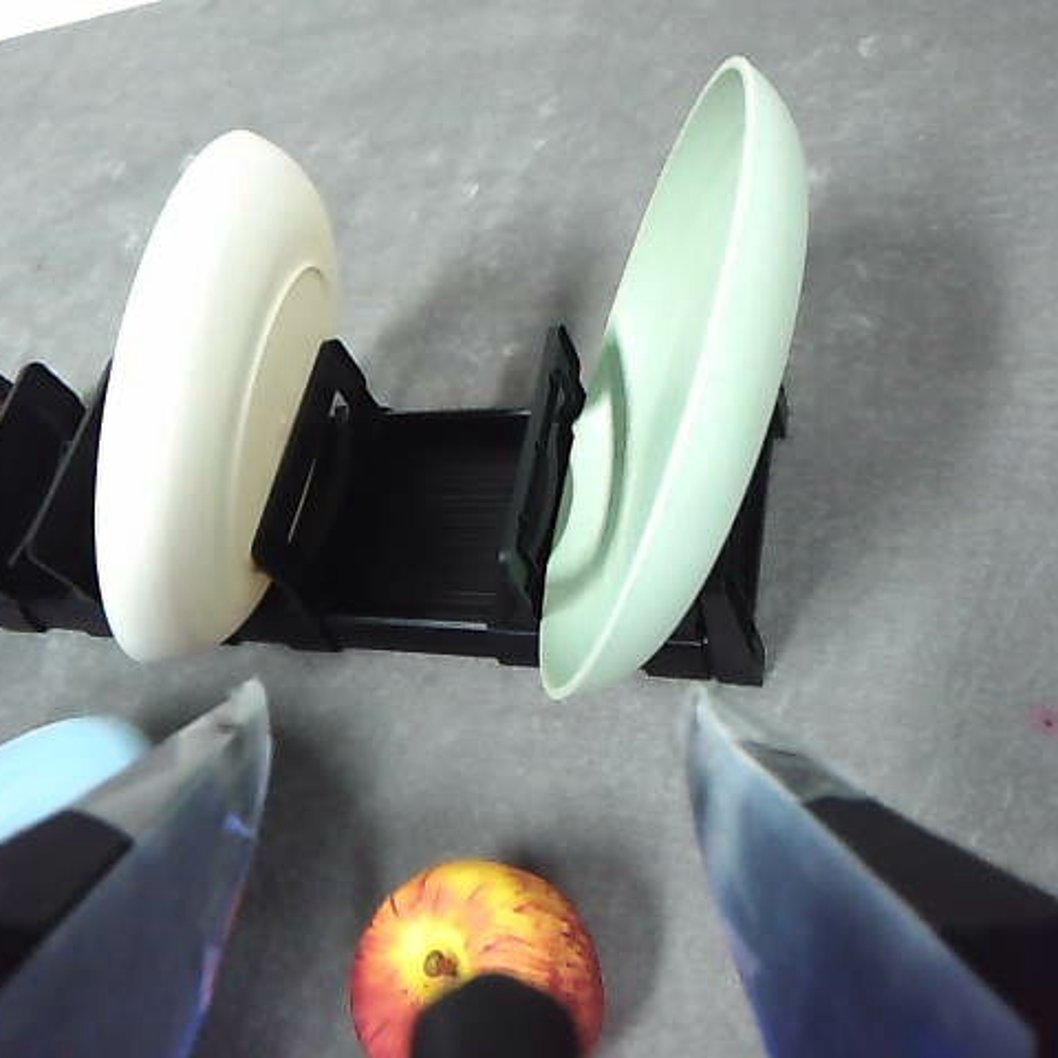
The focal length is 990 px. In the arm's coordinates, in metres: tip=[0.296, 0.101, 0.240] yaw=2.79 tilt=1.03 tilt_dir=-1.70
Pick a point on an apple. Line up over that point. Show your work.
Apple: pixel (479, 946)
Spot straight below the gripper: (716, 1017)
Error right in the picture ~ -0.056 m
Error up in the picture ~ 0.010 m
Picture right, in the arm's axes = (cos(yaw), sin(yaw)) = (cos(2.79), sin(2.79)) = (-0.939, 0.344)
Picture up, in the arm's axes = (-sin(yaw), cos(yaw)) = (-0.344, -0.939)
Move = error right * picture right + error up * picture up = -0.056 * (-0.939, 0.344) + 0.010 * (-0.344, -0.939) = (0.049, -0.029) m
Target = tip + move = (0.296, 0.101) + (0.049, -0.029) = (0.345, 0.072) m
Distance to move = sqrt(0.049**2 + (-0.029)**2) = 0.057 m
Lined up already (within 0.02 m)? 0.057 >= 0.02, so no
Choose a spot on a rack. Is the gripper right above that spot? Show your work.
Rack: pixel (419, 530)
Spot straight below the gripper: (716, 1017)
Error right in the picture ~ -0.102 m
Error up in the picture ~ 0.198 m
Picture right, in the arm's axes = (cos(yaw), sin(yaw)) = (cos(2.79), sin(2.79)) = (-0.939, 0.344)
Picture up, in the arm's axes = (-sin(yaw), cos(yaw)) = (-0.344, -0.939)
Move = error right * picture right + error up * picture up = -0.102 * (-0.939, 0.344) + 0.198 * (-0.344, -0.939) = (0.028, -0.221) m
Target = tip + move = (0.296, 0.101) + (0.028, -0.221) = (0.324, -0.120) m
Distance to move = sqrt(0.028**2 + (-0.221)**2) = 0.223 m
Lined up (within 0.02 m)? 0.223 >= 0.02, so no
